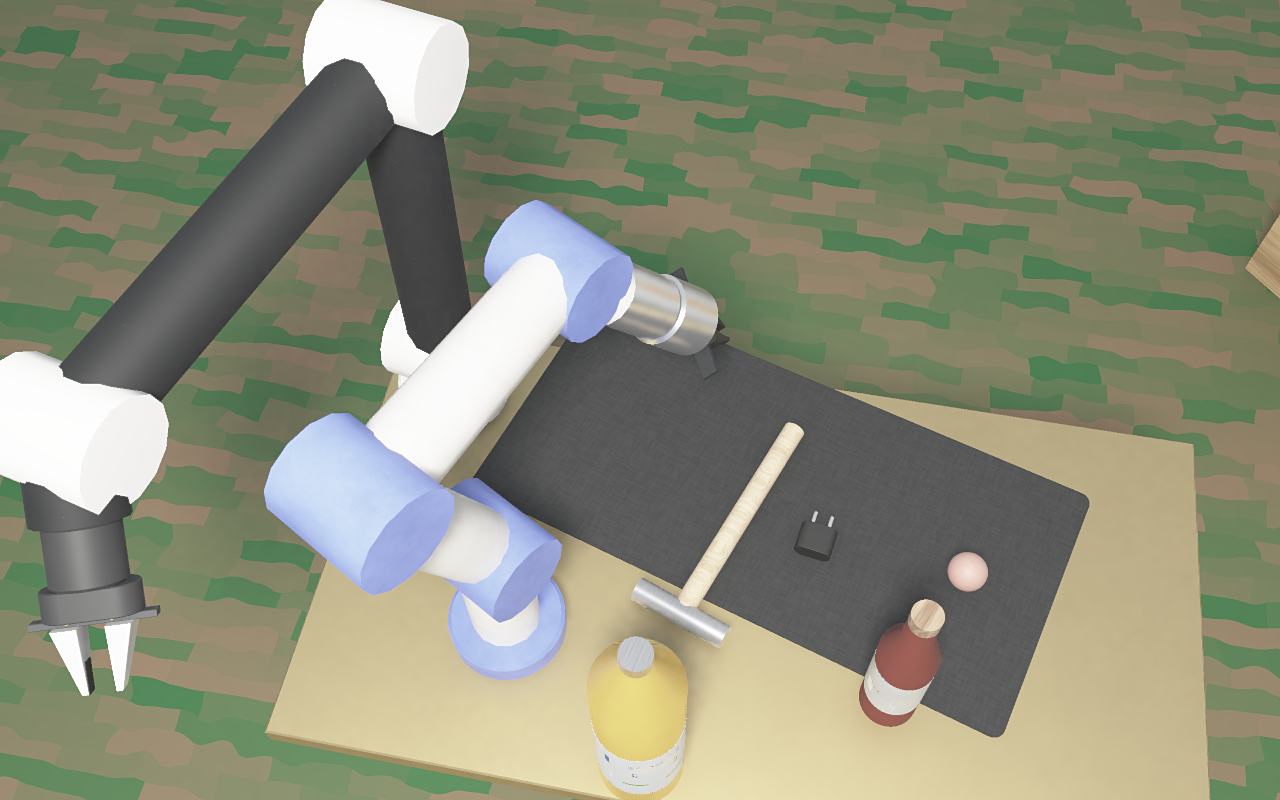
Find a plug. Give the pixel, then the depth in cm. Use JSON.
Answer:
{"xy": [816, 539], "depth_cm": 136.7}

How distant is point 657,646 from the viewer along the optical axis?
3.491ft

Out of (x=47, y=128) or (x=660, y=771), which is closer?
(x=660, y=771)

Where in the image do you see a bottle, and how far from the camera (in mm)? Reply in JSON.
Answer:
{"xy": [638, 718], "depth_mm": 1033}

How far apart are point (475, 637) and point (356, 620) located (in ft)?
0.48

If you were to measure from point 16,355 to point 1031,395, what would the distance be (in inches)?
75.42

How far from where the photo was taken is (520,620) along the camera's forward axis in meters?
1.25

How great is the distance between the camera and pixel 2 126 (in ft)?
9.28

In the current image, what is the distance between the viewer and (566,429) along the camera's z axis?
147.1cm

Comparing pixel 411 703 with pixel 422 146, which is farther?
pixel 411 703

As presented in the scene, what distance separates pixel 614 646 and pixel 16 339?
1938mm

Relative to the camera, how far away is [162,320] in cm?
96.1

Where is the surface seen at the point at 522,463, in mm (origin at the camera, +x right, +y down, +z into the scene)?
(-138, 75, 1448)

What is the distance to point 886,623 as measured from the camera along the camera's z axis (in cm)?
133.7

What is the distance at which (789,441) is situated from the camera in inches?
56.29

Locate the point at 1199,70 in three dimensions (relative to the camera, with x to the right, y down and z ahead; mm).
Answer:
(1303, -767, 2868)

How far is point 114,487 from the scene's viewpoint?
0.95 meters

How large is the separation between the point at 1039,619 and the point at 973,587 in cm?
8.2

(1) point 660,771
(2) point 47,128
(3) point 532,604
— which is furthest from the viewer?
(2) point 47,128
